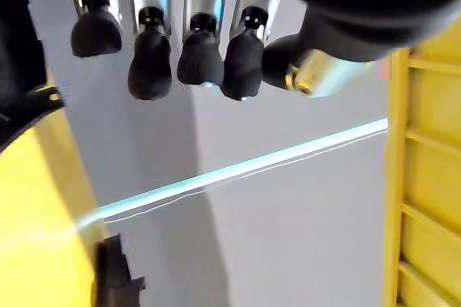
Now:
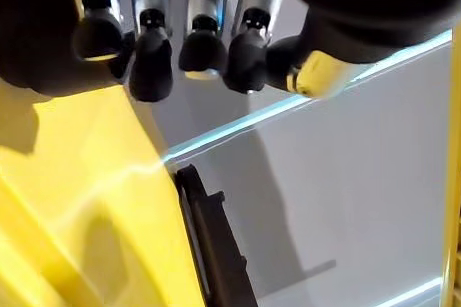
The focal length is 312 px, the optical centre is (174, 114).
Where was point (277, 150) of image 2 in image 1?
[222, 218]
